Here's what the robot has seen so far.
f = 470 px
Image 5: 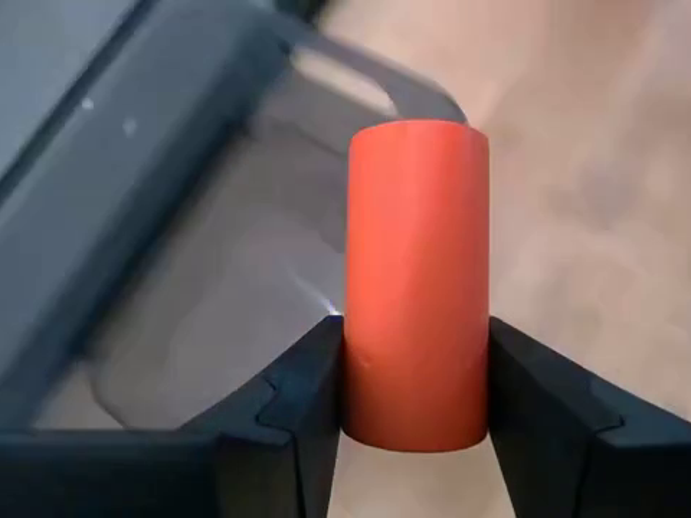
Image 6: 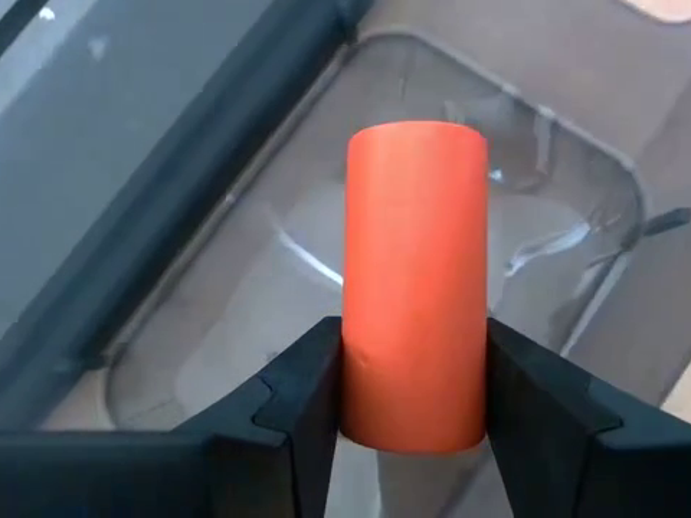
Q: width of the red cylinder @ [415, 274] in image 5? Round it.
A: About 3 centimeters across.
